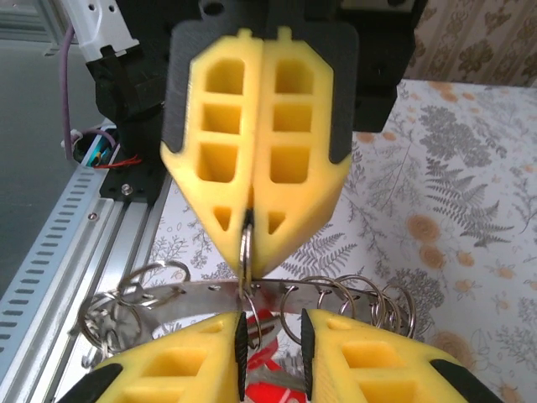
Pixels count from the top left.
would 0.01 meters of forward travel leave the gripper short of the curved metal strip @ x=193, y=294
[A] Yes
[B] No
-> [A]
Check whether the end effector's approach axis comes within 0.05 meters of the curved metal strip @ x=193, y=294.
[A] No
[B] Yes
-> [B]
